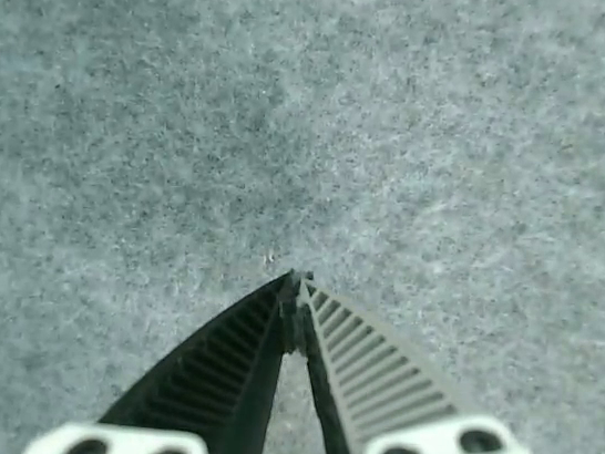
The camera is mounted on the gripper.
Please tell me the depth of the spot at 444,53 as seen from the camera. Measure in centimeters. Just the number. 13.6
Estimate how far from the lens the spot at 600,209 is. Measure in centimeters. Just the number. 13.7
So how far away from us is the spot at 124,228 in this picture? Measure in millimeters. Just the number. 147
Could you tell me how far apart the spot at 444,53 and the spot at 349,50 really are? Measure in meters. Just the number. 0.026
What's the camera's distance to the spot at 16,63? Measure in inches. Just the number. 5.7
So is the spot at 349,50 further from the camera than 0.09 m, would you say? yes
